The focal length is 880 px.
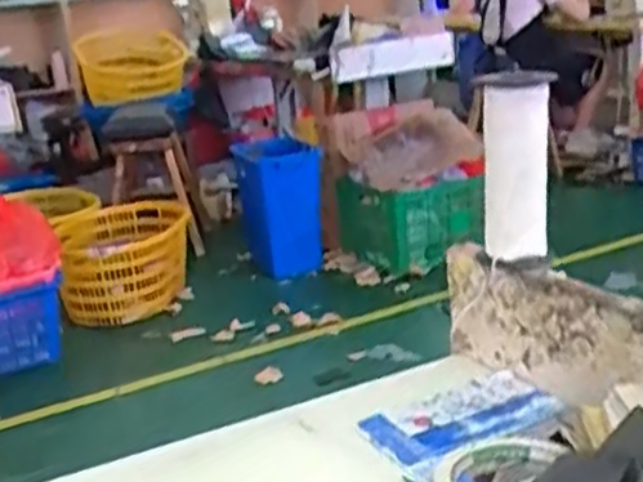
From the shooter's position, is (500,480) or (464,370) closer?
(500,480)

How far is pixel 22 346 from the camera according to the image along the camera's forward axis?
2667 millimetres

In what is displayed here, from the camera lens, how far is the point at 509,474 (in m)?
0.58

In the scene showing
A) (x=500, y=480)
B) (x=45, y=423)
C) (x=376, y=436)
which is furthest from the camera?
(x=45, y=423)

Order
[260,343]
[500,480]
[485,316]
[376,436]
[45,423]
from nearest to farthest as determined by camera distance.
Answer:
[500,480], [376,436], [485,316], [45,423], [260,343]

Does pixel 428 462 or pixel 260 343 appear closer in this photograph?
pixel 428 462

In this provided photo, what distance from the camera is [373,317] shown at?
2823mm

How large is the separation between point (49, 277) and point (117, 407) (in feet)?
1.59

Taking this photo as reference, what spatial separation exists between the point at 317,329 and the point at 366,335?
157 mm

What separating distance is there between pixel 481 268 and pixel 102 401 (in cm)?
197.0

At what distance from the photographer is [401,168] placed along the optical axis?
2975mm

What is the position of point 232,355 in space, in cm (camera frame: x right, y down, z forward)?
(-27.1, 34.8, 266.7)

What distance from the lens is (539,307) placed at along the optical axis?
2.141 feet

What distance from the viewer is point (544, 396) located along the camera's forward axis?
2.179 feet

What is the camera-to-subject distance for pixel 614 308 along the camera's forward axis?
23.40 inches

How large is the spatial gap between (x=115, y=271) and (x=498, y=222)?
7.484 feet

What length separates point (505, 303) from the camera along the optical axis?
69.1 centimetres

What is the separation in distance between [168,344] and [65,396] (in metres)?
0.37

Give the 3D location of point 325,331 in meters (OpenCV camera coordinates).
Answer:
(0.012, 0.290, 2.798)

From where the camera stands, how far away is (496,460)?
581mm

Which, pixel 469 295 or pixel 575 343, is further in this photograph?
pixel 469 295

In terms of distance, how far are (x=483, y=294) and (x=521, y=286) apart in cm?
5.5

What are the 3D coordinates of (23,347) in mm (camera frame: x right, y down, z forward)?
(-916, 327, 2676)
